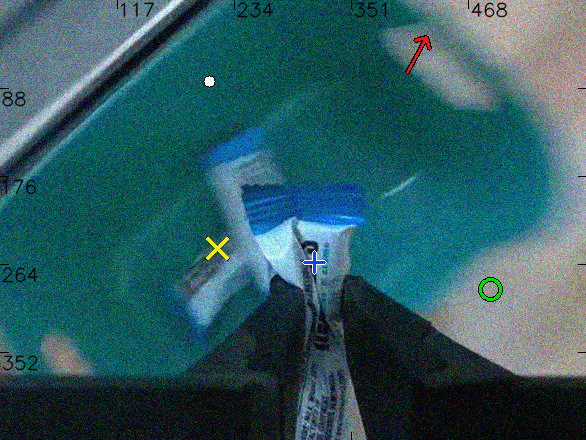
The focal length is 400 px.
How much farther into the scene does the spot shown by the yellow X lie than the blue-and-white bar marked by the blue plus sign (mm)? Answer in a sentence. Seen from the camera, the spot shown by the yellow X lies further off than the blue-and-white bar marked by the blue plus sign by about 110 mm.
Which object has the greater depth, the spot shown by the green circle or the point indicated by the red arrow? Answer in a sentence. In this photo, of the spot shown by the green circle and the point indicated by the red arrow, the more distant one is the spot shown by the green circle.
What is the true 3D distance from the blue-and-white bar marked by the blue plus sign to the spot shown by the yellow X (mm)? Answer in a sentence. The blue-and-white bar marked by the blue plus sign and the spot shown by the yellow X are 119 mm apart.
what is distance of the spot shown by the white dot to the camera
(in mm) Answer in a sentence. In this image, the depth of the spot shown by the white dot is roughly 179 mm.
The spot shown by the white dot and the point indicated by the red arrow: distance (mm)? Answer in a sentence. A straight line from the spot shown by the white dot to the point indicated by the red arrow would be 94 mm long.
